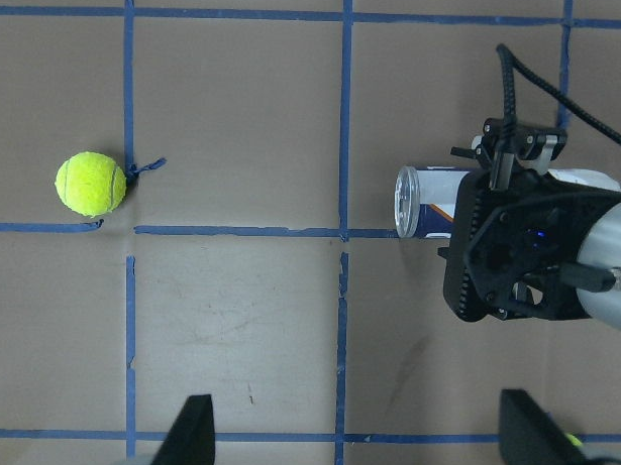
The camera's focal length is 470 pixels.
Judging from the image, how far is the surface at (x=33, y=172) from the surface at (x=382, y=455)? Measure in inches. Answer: 20.2 in
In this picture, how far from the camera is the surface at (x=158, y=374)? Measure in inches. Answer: 21.3 in
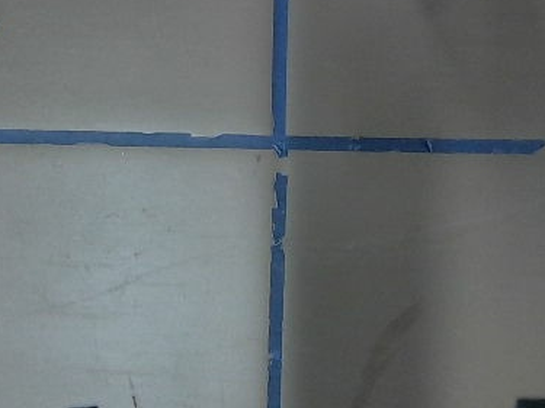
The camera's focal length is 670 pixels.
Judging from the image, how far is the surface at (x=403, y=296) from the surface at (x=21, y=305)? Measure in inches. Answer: 11.0 in
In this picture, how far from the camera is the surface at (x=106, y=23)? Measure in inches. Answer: 18.1 in
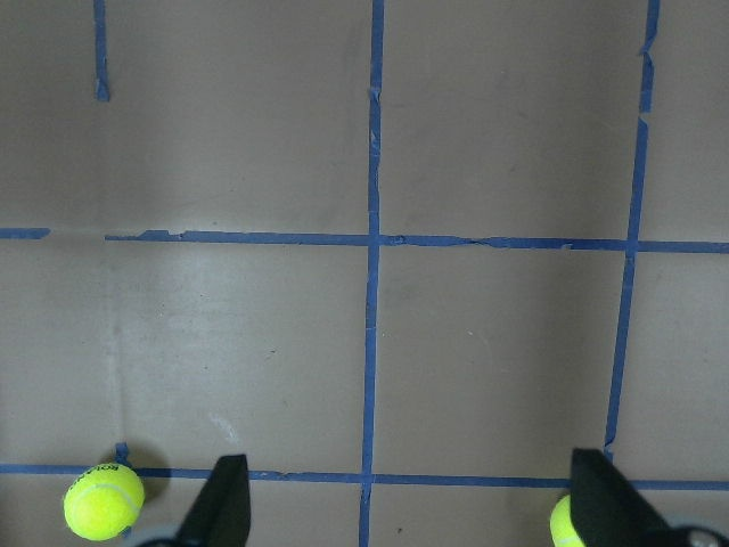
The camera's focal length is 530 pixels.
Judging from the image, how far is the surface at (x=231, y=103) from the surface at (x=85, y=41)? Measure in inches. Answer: 5.4 in
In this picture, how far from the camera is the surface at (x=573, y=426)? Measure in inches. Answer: 20.3 in
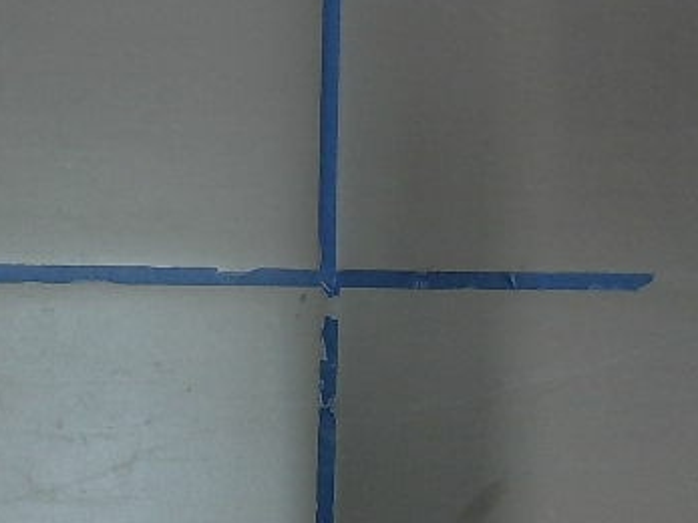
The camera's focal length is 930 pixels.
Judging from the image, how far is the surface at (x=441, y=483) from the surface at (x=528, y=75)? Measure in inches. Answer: 9.4 in
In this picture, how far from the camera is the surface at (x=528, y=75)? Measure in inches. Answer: 21.0 in
